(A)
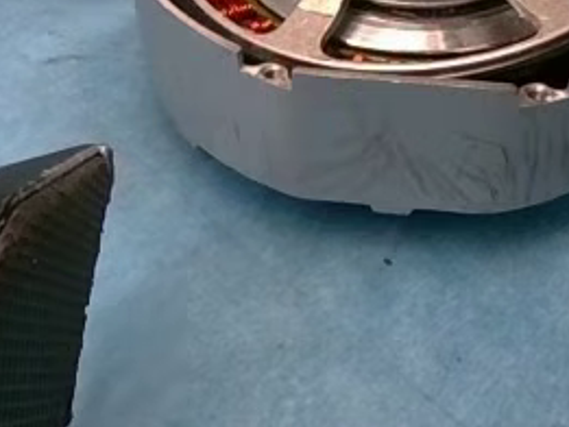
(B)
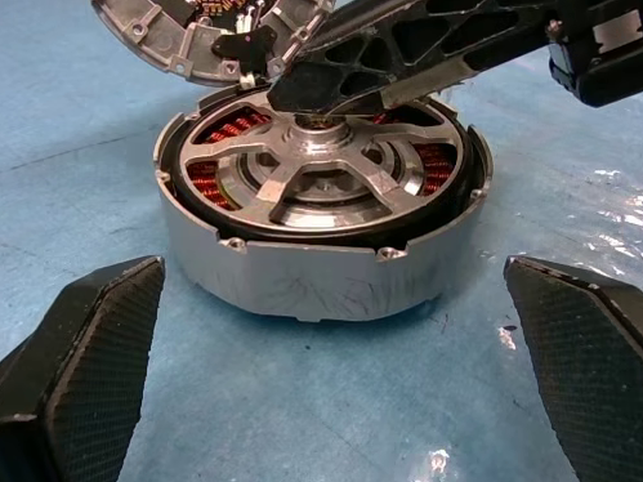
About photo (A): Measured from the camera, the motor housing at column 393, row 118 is 108mm away.
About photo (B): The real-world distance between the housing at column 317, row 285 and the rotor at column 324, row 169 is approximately 35mm.
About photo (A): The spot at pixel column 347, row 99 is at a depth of 107mm.
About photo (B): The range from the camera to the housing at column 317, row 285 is 117mm.
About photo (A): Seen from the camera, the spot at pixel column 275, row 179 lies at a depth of 123mm.
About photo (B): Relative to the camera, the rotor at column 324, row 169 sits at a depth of 135mm.
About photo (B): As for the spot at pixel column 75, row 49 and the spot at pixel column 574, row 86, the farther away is the spot at pixel column 75, row 49.
